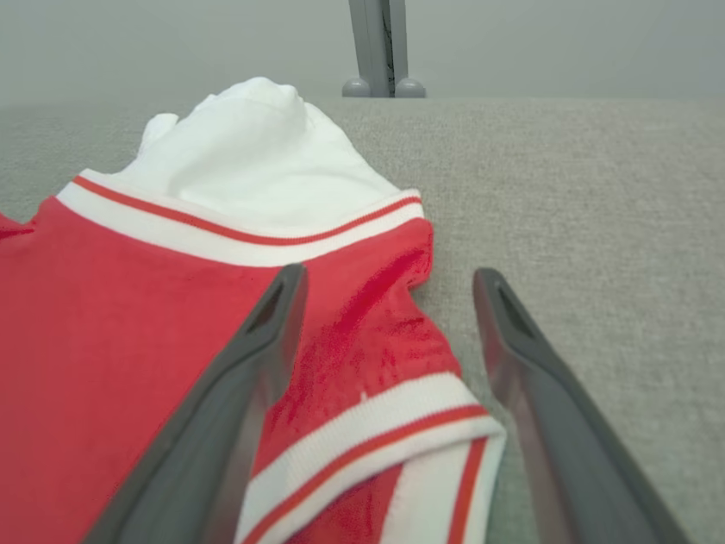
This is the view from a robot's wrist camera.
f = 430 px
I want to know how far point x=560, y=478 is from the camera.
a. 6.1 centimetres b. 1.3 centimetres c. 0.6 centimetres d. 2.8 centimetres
a.
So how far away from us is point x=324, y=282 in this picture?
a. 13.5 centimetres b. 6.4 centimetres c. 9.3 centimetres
a.
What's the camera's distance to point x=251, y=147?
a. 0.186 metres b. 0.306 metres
a.
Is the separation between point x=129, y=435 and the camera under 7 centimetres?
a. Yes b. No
b.
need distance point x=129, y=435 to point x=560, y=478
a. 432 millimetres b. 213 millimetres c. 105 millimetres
c.
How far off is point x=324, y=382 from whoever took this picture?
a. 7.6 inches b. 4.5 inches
b.
